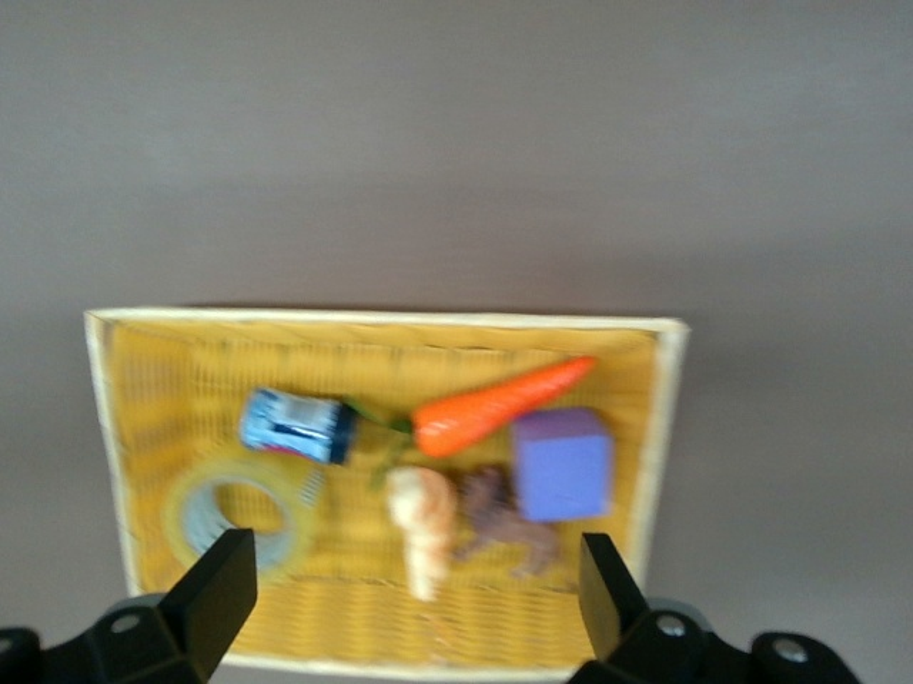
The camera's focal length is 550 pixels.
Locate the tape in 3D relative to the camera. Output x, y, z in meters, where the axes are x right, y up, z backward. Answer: -0.133, -0.107, -0.402
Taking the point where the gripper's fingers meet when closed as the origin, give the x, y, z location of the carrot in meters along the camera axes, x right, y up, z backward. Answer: 0.005, 0.001, -0.243
